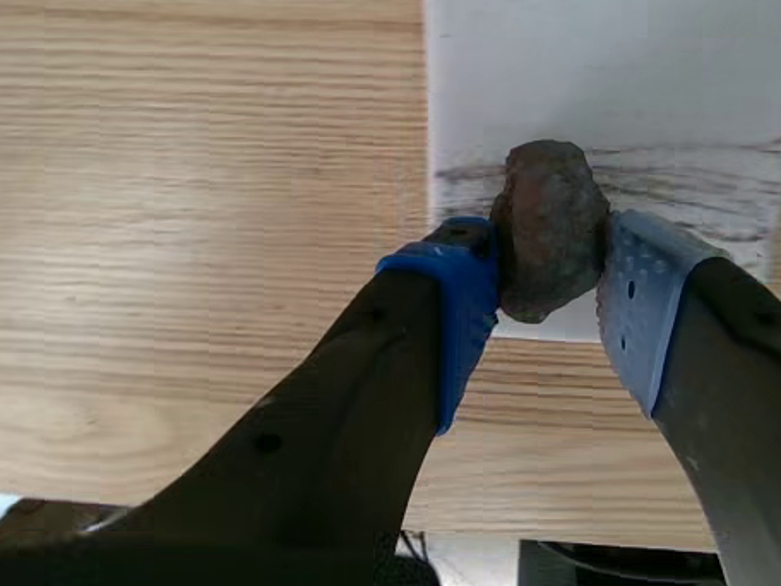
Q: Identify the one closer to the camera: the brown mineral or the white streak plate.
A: the white streak plate
